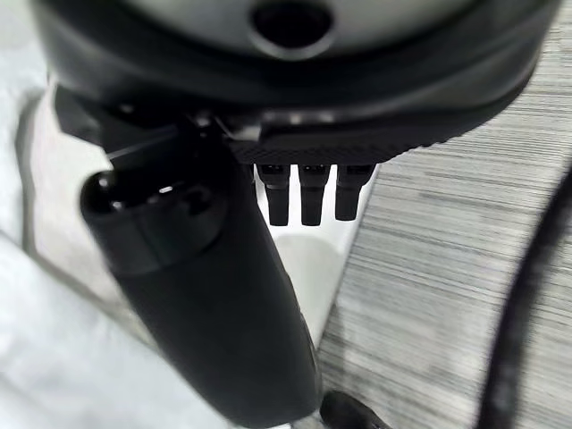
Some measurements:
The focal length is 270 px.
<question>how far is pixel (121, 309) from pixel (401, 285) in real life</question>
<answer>Approx. 0.630 m.</answer>
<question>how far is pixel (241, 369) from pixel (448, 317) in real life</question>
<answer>Approx. 0.683 m.</answer>
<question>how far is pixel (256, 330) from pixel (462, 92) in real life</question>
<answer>Approx. 0.069 m.</answer>
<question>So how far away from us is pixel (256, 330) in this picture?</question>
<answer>Approx. 0.065 m.</answer>
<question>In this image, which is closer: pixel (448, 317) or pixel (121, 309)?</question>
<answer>Pixel (121, 309).</answer>
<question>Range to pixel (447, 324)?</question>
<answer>Approx. 0.606 m.</answer>
